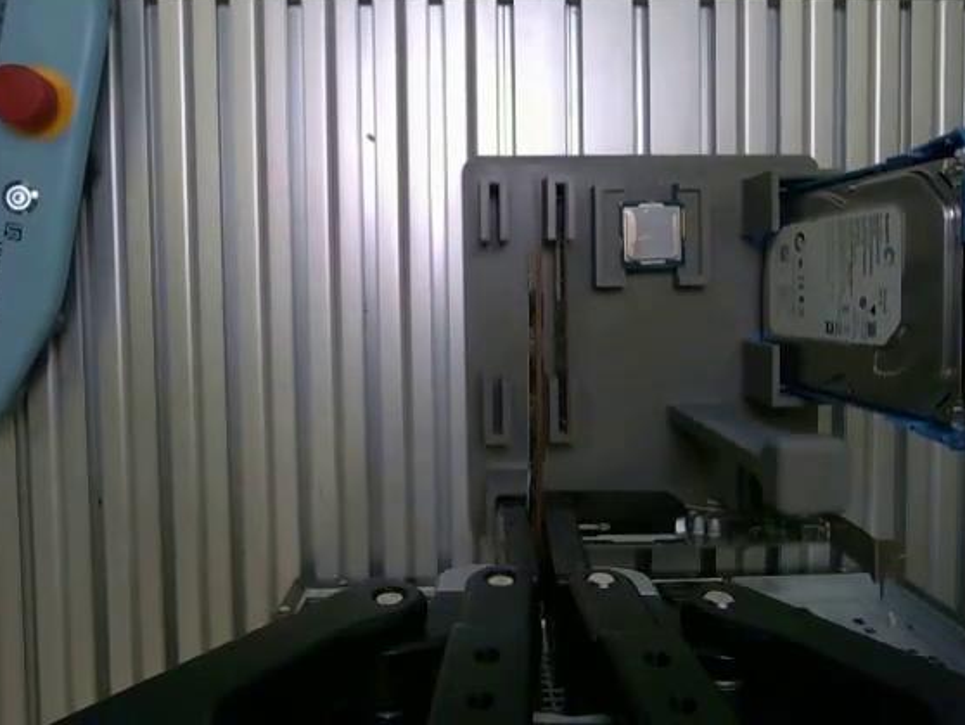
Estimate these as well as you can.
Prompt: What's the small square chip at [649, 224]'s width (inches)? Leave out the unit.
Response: 1.3

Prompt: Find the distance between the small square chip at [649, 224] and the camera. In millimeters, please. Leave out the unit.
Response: 377

